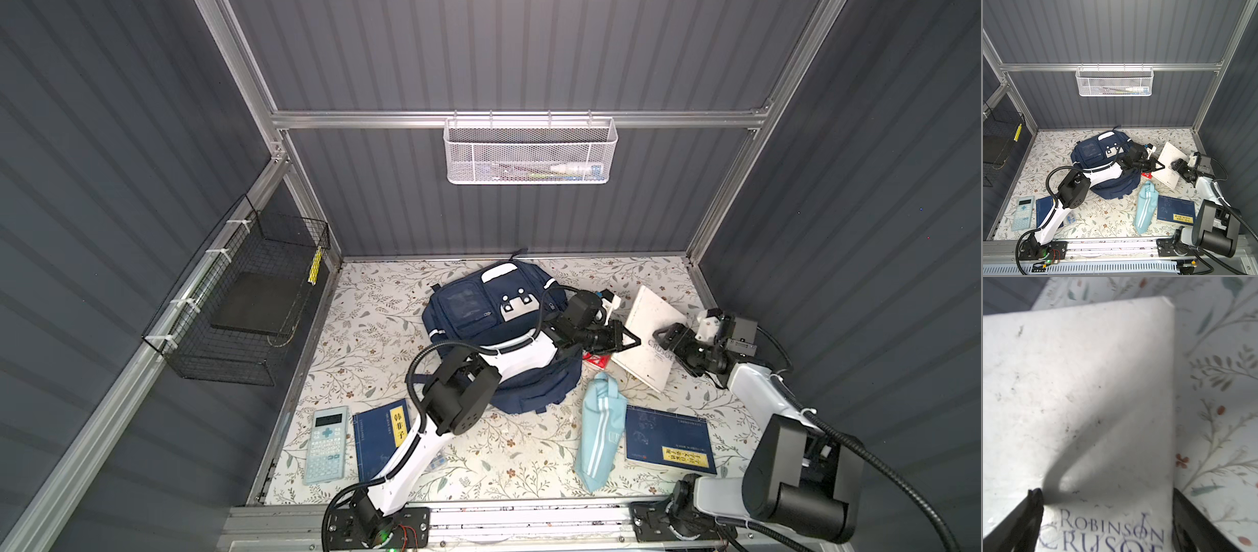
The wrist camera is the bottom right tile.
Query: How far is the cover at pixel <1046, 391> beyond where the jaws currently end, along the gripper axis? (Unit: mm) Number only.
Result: 22
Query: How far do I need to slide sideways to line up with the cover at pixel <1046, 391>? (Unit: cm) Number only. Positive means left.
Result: 3.1
